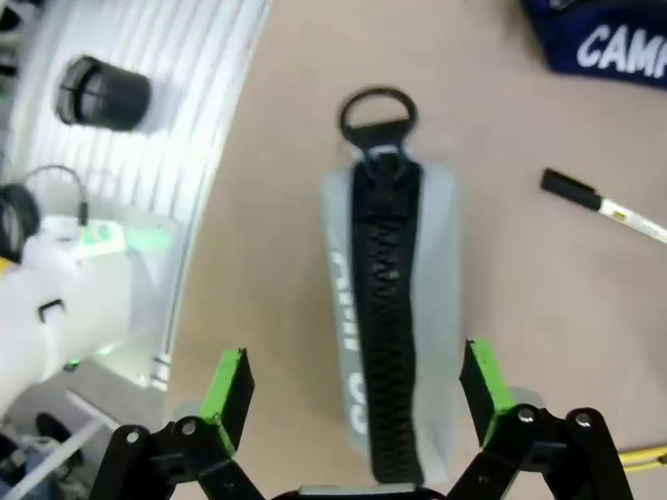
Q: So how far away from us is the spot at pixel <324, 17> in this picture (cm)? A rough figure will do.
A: It's 24 cm away.
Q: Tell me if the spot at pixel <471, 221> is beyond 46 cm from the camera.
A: no
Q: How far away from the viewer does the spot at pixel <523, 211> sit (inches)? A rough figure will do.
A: That's 9 in.
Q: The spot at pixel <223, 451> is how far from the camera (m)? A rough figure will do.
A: 0.09 m.
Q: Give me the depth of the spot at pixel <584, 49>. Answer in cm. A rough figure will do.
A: 19 cm.
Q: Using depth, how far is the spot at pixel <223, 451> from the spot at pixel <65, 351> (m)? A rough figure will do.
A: Around 0.33 m, point to point.
